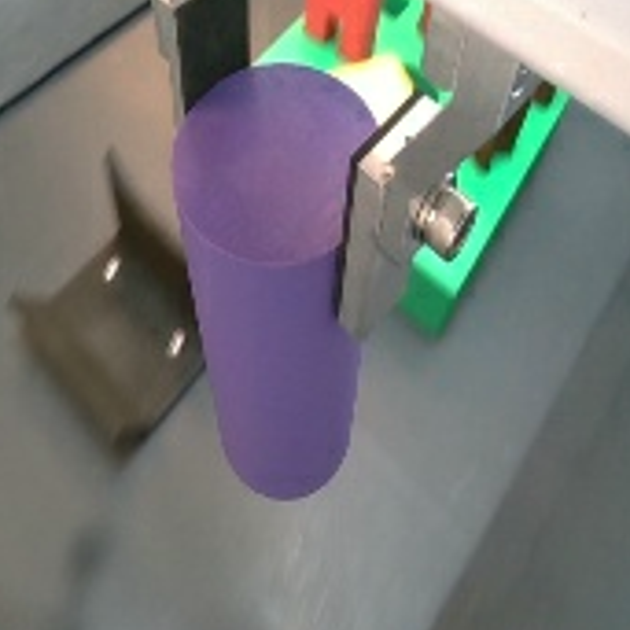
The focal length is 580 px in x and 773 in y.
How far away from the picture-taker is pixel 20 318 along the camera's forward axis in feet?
1.281

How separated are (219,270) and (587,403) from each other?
381 millimetres

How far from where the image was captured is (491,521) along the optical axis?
411 mm

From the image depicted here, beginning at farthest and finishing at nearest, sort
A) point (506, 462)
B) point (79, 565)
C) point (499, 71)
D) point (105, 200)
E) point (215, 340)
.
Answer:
point (105, 200) → point (506, 462) → point (79, 565) → point (215, 340) → point (499, 71)

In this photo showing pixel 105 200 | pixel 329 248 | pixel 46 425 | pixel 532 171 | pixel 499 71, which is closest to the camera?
pixel 499 71

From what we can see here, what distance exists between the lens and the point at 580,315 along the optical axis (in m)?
0.498

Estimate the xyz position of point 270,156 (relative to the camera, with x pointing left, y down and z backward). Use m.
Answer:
(0.011, -0.028, -0.134)

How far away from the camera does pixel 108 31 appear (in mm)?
583

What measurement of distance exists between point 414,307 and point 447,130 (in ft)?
1.206

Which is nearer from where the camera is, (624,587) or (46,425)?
(624,587)

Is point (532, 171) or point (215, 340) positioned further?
point (532, 171)

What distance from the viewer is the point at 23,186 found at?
1.597 feet

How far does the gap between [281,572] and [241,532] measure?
0.111ft

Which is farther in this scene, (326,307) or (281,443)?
(281,443)

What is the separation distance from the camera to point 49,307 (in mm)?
425

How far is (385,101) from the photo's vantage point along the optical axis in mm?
432

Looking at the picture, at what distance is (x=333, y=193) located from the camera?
0.425ft

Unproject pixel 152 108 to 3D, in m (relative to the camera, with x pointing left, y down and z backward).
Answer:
(0.157, -0.149, -0.543)

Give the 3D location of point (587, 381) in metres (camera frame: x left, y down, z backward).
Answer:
(-0.203, 0.038, -0.451)

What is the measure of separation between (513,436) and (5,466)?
369mm

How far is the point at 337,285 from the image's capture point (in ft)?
0.432

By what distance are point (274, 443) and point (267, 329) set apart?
0.043 m

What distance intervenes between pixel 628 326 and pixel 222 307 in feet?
1.395
